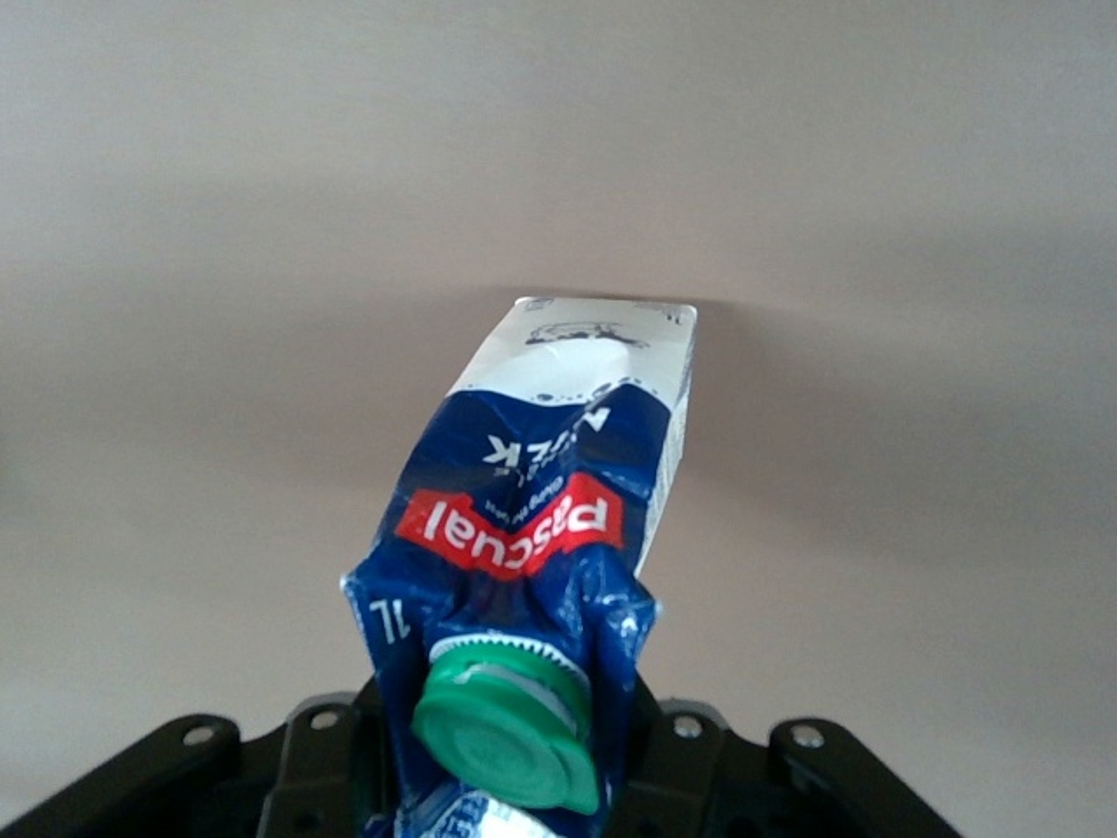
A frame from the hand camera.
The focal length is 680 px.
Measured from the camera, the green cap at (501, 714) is 0.111 meters away.
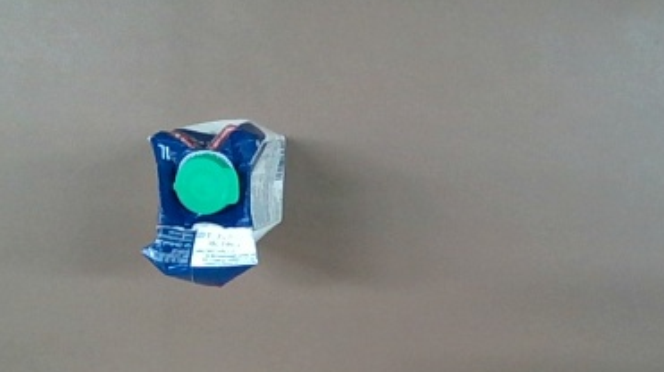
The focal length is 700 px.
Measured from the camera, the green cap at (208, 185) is 0.365 meters away.
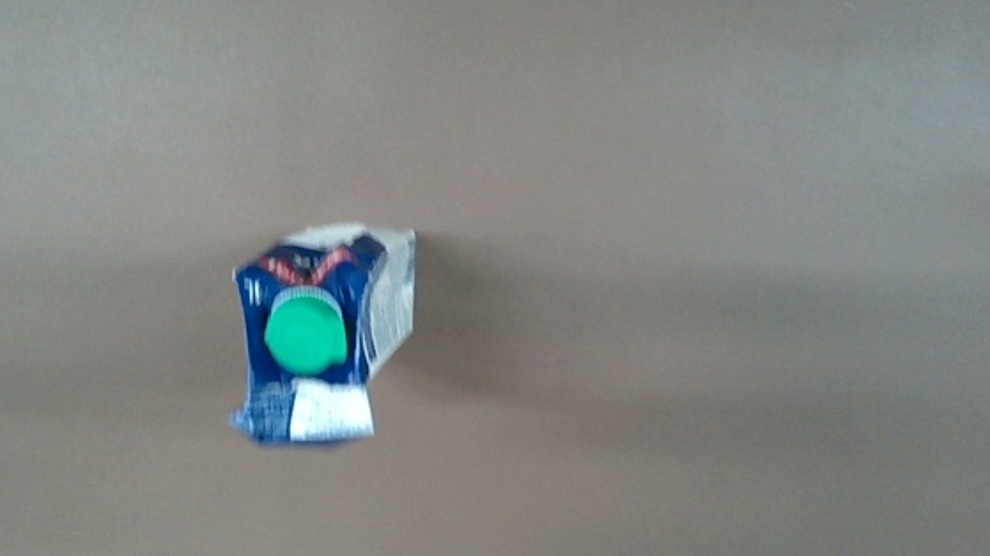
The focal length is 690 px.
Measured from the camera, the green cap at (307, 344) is 0.282 meters away.
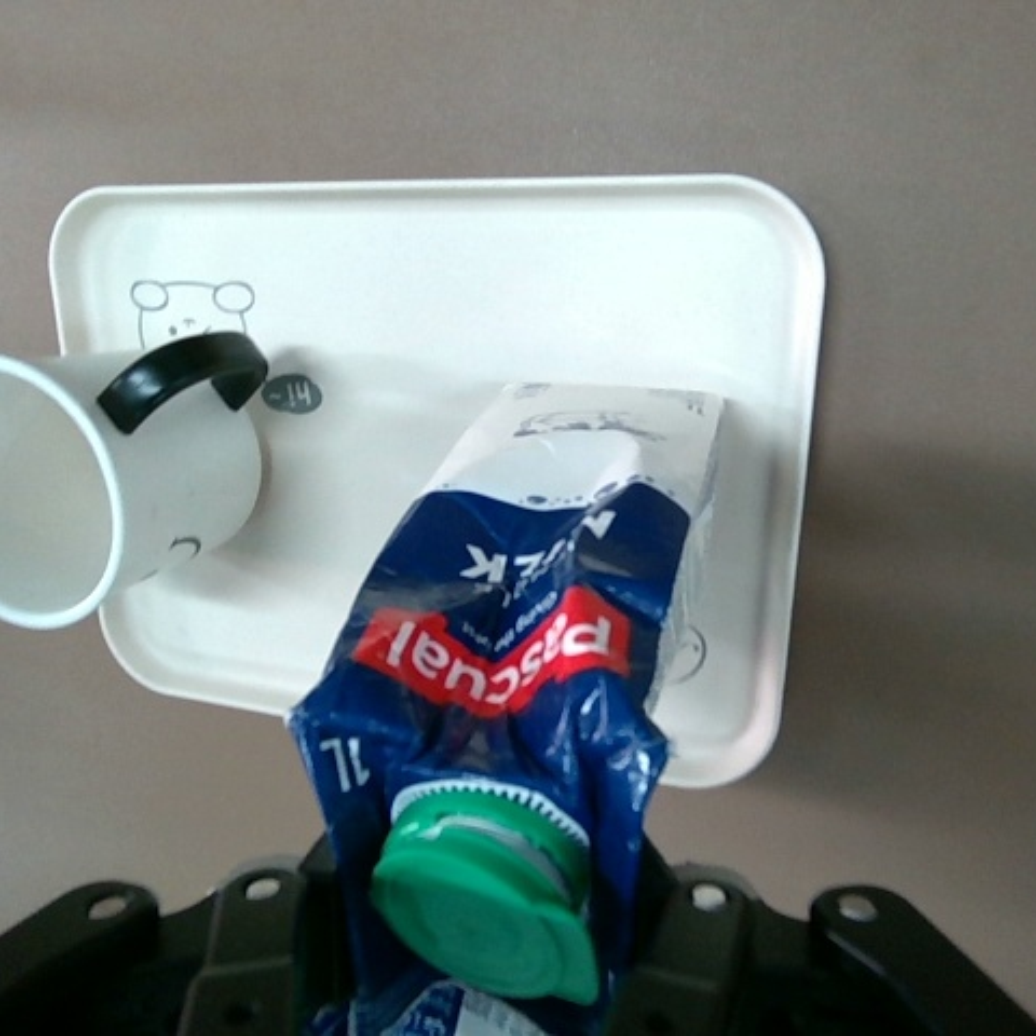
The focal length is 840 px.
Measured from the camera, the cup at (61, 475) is 0.344 meters away.
